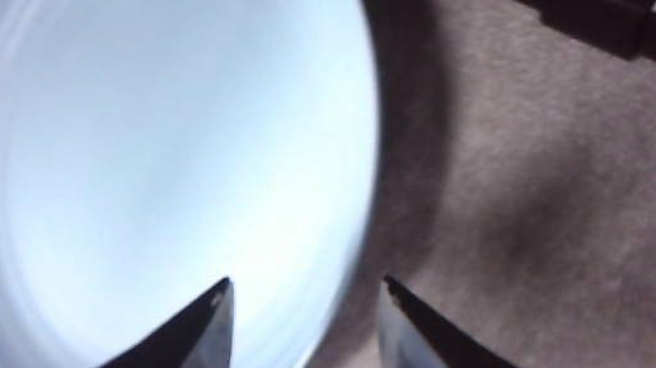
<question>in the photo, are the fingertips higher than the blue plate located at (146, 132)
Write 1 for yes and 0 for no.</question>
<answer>0</answer>
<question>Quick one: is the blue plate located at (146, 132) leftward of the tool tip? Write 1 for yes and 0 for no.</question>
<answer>1</answer>
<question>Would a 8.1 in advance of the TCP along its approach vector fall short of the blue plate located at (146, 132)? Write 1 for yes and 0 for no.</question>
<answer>0</answer>
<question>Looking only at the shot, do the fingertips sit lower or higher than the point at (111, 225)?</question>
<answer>lower</answer>
